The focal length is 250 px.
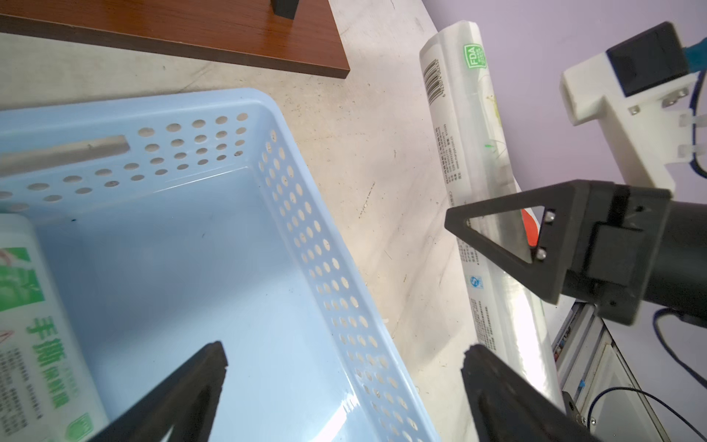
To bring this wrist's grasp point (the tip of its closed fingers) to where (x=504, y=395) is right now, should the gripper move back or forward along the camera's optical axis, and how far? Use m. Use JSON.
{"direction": "back", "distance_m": 0.022}

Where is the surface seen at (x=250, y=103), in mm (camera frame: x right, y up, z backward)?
(-69, 76, -176)

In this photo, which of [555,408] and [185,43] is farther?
[185,43]

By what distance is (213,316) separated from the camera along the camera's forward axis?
0.197m

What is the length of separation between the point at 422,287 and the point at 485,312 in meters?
0.113

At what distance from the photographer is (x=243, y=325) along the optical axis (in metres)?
0.205

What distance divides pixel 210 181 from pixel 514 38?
1.858ft

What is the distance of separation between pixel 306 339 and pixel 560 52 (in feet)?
1.879

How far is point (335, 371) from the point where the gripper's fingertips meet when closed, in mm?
157

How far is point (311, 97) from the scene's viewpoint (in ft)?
1.021

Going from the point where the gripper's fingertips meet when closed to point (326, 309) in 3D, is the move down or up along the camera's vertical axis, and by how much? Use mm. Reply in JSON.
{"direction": "down", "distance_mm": 27}

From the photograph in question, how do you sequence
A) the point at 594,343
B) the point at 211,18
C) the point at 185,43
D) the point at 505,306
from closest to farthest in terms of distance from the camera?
1. the point at 505,306
2. the point at 185,43
3. the point at 211,18
4. the point at 594,343

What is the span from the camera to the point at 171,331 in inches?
7.20

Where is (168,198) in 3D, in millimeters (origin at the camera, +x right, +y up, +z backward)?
(-149, 15, -206)

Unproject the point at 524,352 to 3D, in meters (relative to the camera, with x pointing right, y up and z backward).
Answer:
(0.128, -0.091, -0.180)

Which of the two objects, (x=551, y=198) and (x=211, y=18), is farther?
(x=211, y=18)

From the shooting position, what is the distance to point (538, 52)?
44.0 cm

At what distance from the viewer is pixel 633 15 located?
0.355m

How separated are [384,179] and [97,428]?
0.308 metres

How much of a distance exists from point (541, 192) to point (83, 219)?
30.6 centimetres

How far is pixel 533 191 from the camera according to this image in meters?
0.150

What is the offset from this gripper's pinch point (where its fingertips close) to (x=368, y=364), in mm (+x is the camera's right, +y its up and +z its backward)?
(16, -59, -104)

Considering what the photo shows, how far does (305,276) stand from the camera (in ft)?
0.780

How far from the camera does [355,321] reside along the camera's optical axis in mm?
193

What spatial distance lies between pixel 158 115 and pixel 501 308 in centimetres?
26.0

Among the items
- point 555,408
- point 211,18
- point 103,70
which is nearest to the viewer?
point 555,408

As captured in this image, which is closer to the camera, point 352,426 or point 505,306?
point 505,306
